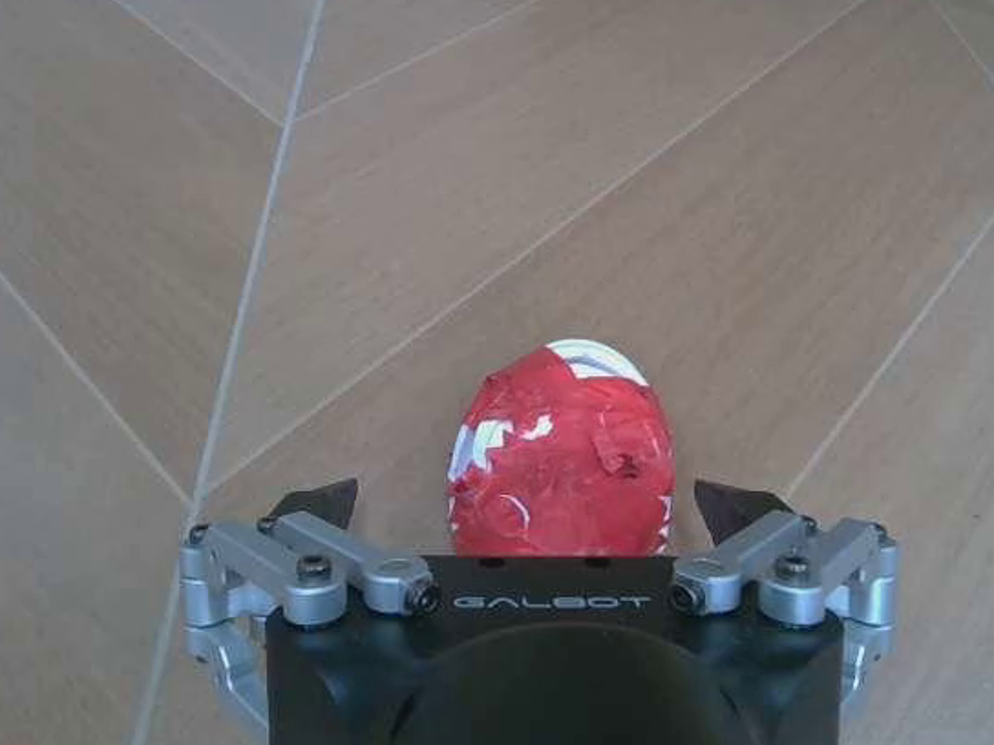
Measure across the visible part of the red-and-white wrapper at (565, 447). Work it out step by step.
Physical span ≈ 6.6 cm
Edges: (455, 447), (671, 447)
Span in the image = 671 − 455 = 216 px
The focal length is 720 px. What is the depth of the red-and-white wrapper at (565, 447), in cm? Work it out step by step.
Depth = focal length × physical span ÷ span in the image = 720 × 6.6 ÷ 216 = 22.0 cm
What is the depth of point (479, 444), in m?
0.22
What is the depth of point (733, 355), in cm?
28.7
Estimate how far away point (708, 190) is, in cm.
34.7
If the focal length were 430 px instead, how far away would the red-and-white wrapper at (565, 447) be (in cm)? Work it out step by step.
Depth = focal length × physical span ÷ span in the image = 430 × 6.6 ÷ 216 = 13.1 cm
